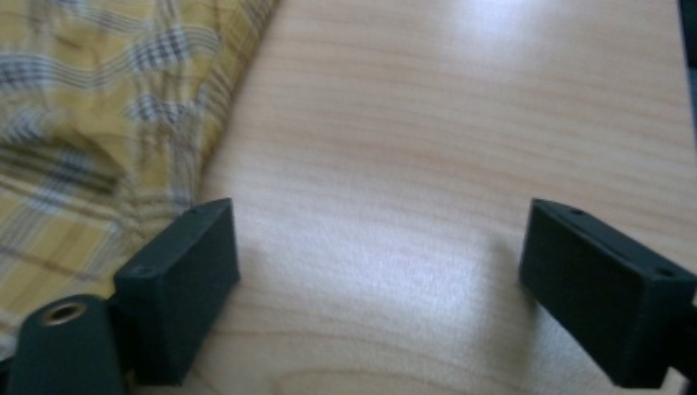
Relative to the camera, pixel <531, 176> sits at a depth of 118 mm.
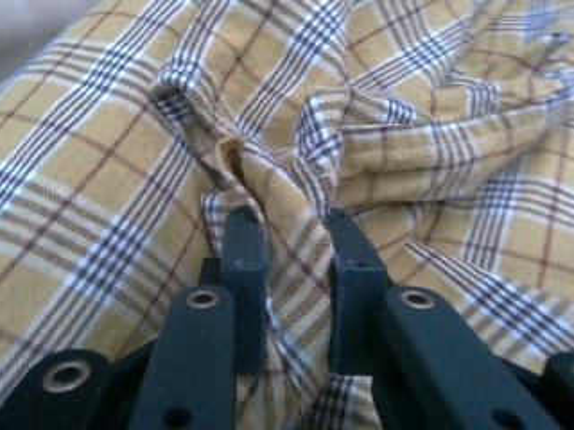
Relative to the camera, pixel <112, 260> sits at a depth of 91 mm.
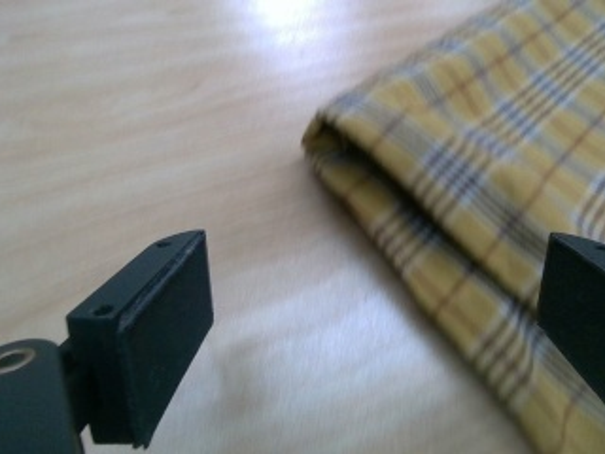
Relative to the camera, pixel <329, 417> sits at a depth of 116 mm.
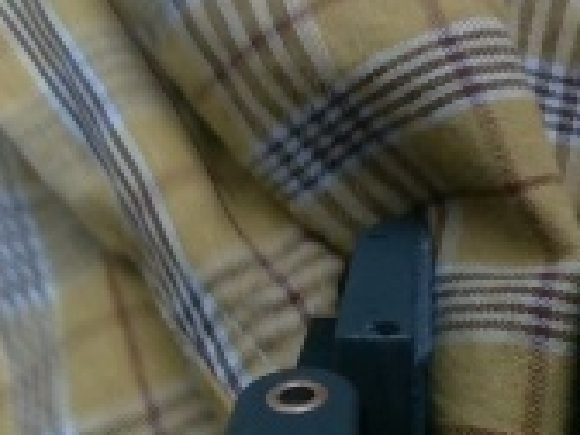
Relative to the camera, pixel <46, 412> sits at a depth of 103 mm.
